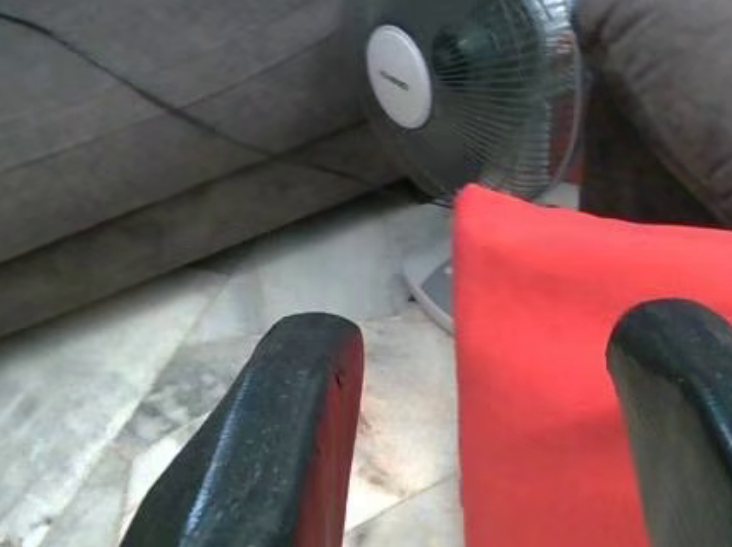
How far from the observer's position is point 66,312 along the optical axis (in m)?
0.939

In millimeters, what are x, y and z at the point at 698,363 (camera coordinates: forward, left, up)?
(75, -37, -10)

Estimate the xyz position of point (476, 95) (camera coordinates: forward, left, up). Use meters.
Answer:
(0.660, -0.104, 0.168)

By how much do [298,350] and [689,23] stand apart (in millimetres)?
414

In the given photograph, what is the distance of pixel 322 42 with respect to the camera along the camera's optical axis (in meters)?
0.831

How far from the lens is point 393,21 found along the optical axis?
66.2cm

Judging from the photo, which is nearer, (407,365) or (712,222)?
(712,222)

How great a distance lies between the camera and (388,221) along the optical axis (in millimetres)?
1097

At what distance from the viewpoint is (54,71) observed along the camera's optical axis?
0.766 m

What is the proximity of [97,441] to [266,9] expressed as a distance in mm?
554

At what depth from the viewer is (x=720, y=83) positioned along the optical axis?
1.294 feet

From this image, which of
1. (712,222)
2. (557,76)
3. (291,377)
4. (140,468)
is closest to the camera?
(291,377)

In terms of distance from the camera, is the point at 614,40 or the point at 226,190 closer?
the point at 614,40

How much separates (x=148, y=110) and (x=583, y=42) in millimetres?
490

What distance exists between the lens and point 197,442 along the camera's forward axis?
70 millimetres

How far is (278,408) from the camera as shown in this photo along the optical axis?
0.071 meters

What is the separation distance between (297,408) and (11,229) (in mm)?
833

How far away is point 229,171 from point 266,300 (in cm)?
20.8

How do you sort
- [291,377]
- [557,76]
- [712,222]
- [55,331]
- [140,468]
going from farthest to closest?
[55,331], [140,468], [557,76], [712,222], [291,377]

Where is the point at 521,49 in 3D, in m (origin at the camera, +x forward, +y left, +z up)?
(0.635, -0.142, 0.206)

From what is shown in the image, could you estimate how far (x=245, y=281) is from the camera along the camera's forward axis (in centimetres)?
104.0

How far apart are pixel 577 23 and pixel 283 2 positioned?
0.427m

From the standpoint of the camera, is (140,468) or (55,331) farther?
(55,331)
